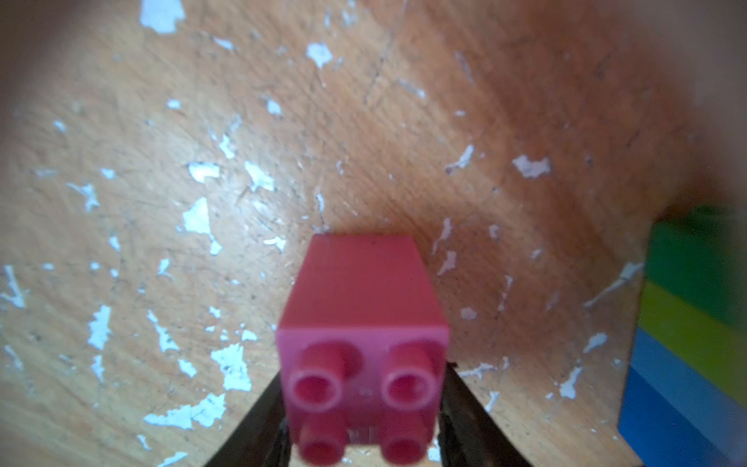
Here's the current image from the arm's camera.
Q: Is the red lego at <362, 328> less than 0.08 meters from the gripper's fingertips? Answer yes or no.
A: yes
